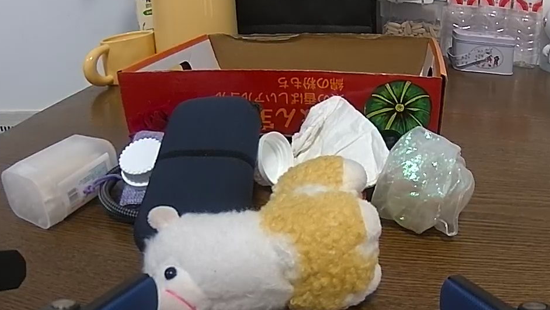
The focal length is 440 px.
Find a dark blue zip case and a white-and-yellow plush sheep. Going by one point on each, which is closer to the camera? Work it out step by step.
Dark blue zip case: at (206, 157), depth ≈ 28.4 cm
White-and-yellow plush sheep: at (271, 251), depth ≈ 19.0 cm
Compare the depths: 19.0 < 28.4
Answer: white-and-yellow plush sheep
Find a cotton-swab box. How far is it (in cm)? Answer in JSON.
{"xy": [58, 178], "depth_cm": 28.9}
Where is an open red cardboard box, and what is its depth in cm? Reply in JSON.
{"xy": [282, 99], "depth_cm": 39.4}
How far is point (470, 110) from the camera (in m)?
0.499
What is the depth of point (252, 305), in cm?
19.2
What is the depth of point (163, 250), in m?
0.201
